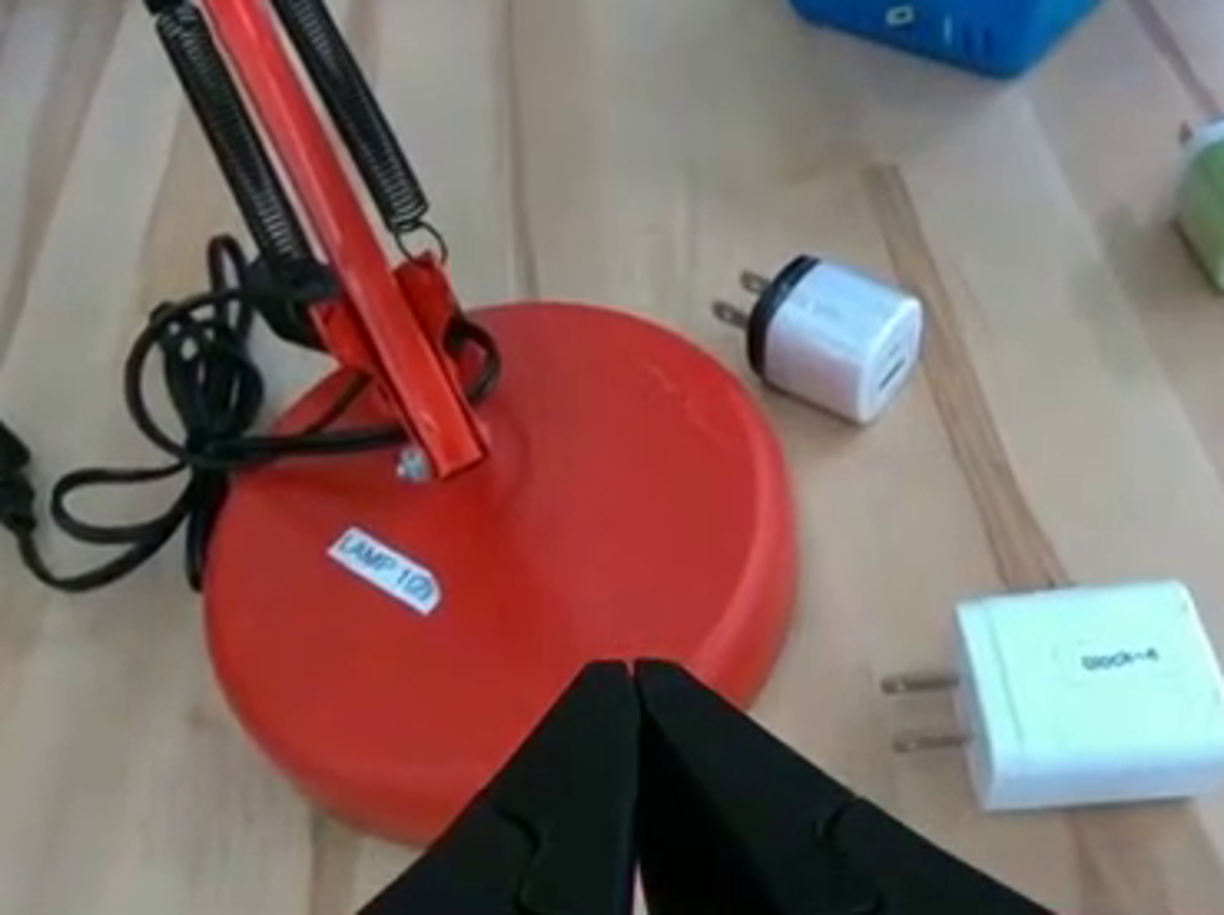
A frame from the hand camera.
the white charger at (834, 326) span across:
43 millimetres
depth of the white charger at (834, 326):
269 millimetres
